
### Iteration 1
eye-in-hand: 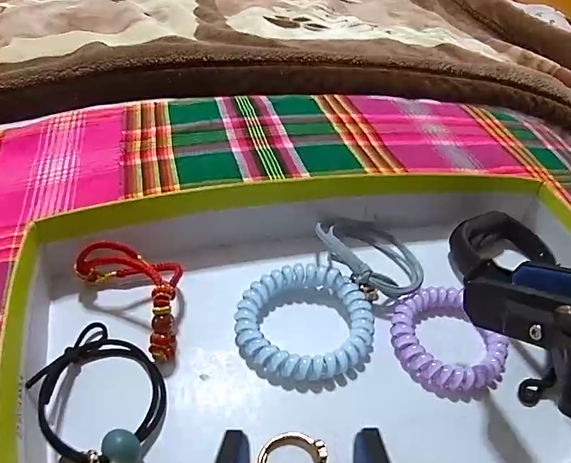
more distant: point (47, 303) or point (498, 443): point (47, 303)
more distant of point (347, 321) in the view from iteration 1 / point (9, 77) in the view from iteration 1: point (9, 77) in the view from iteration 1

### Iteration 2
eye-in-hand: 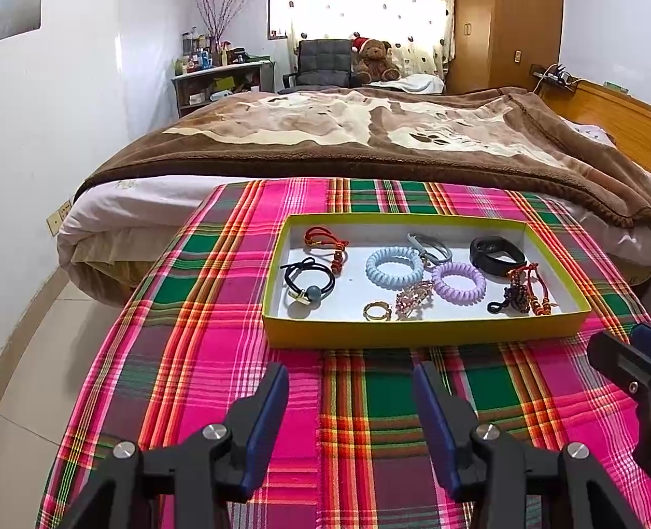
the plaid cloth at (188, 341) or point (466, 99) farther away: point (466, 99)
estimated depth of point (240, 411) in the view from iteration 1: 14.3 centimetres
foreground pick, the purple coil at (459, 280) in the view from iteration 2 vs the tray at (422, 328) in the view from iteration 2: the tray
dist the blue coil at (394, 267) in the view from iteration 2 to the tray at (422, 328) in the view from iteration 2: 10.2 centimetres
